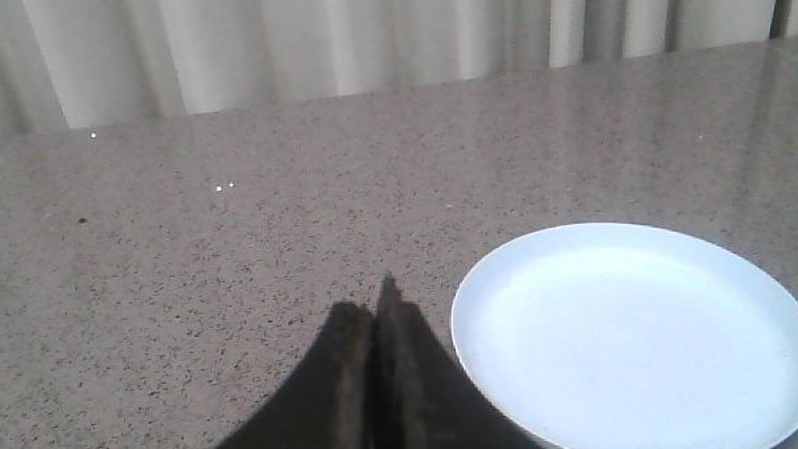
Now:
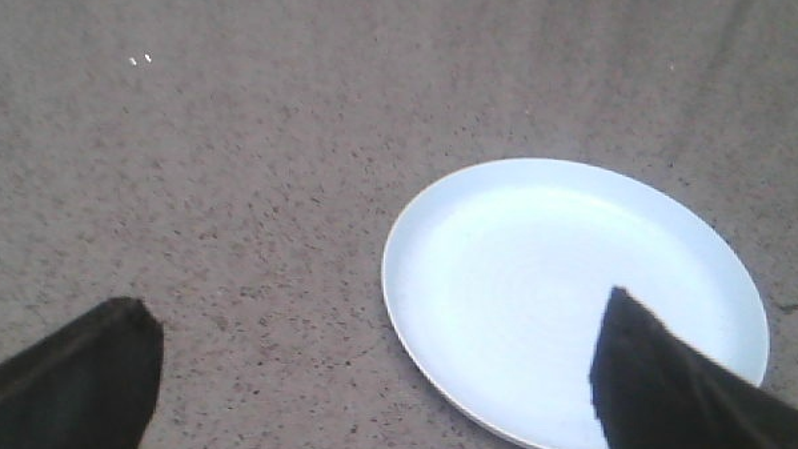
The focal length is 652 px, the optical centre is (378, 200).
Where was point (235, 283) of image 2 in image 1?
hidden
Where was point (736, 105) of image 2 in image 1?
[767, 162]
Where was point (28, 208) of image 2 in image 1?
[143, 315]
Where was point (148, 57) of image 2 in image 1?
[231, 184]
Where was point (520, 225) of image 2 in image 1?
[575, 286]
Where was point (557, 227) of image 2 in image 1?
[610, 283]
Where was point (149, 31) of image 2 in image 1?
[230, 163]
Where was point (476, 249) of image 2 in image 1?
[537, 310]
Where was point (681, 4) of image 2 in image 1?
[702, 83]
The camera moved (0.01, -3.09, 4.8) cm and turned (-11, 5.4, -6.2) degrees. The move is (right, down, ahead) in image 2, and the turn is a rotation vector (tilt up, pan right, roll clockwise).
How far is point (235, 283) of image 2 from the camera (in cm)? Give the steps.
Same point in image 1: hidden, so can't triangulate
Depth by eye ~ 34.1 cm
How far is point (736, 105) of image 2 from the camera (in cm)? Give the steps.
Same point in image 1: (767, 162)
Lens distortion: small
With the camera's turn undone = (767, 162) rotated by (11, -5.4, 6.2) degrees = (704, 77)
Parallax in x = 704 - 736 = -32 px
Pixels from centre = 704 - 378 = 326 px
Depth = (focal length * move right - pixels from centre * move ahead) / parallax = (652 * 0.01 - 326 * 4.8) / (-32) = (6.52 - 1564.8) / (-32) = -1558.28 / (-32) = 48.7 cm
